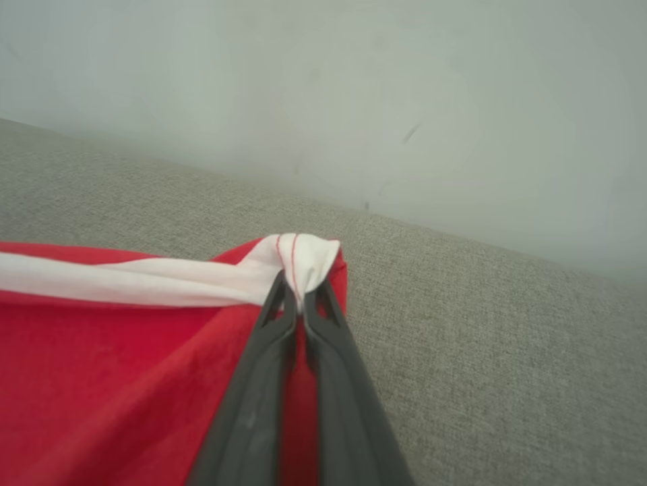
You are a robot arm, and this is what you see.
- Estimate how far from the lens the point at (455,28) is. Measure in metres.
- about 0.26 metres
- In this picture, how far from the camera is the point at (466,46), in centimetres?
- about 27 centimetres
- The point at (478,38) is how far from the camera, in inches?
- about 10 inches
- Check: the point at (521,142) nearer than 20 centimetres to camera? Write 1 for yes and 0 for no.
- 0
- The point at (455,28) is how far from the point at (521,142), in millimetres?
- about 105 millimetres
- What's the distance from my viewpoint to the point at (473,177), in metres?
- about 0.32 metres
